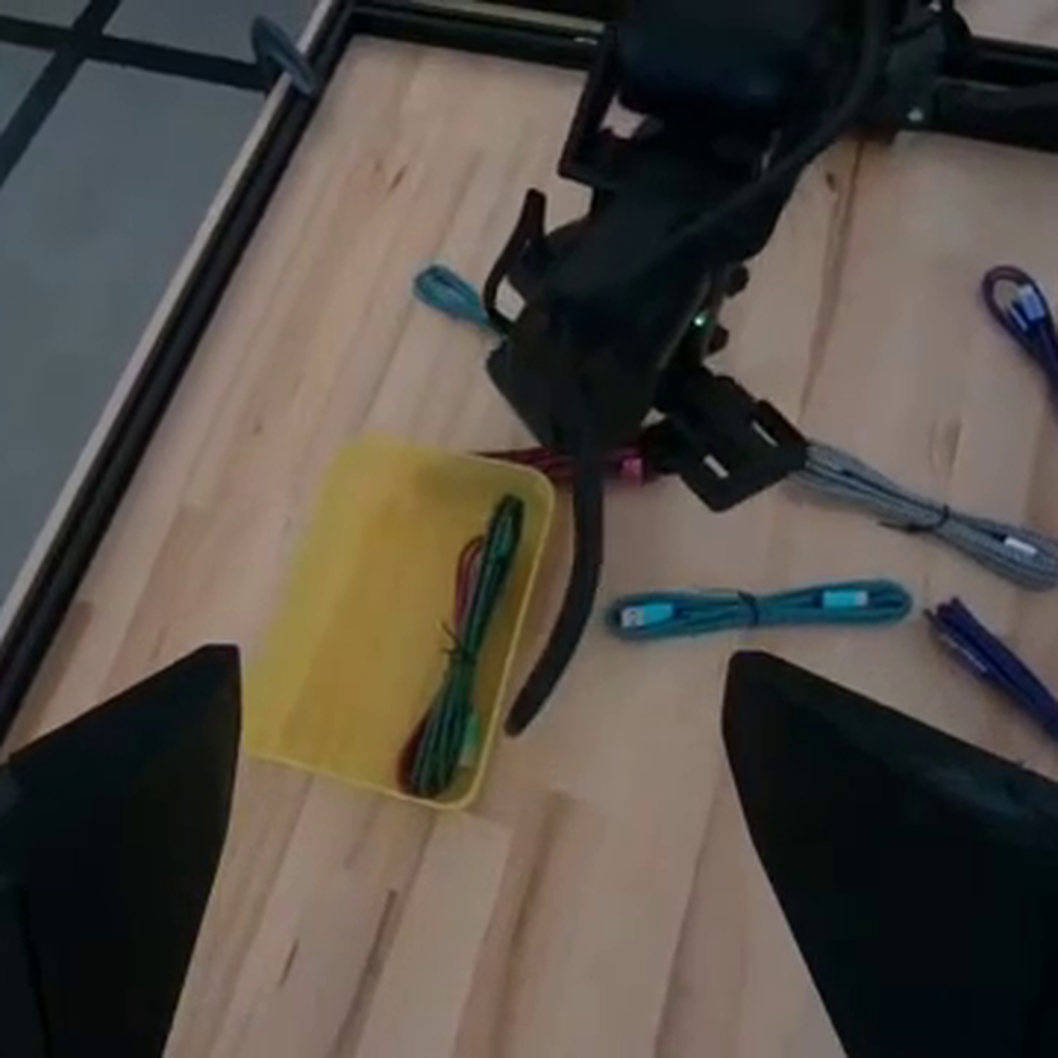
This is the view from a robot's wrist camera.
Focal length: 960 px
> For my lab report, what is the width of the yellow tray? Give it in centimeters. No need to be exact. Write numbers in words.
Fourteen centimetres.
> Tell me how long the yellow tray is, end to end. Give it in centimeters. No need to be exact. Write numbers in words.
Twenty centimetres.
> What's the z-distance of the yellow tray from the camera? Give it in centimeters. No need to be exact. Write numbers in words.
Fifty-five centimetres.
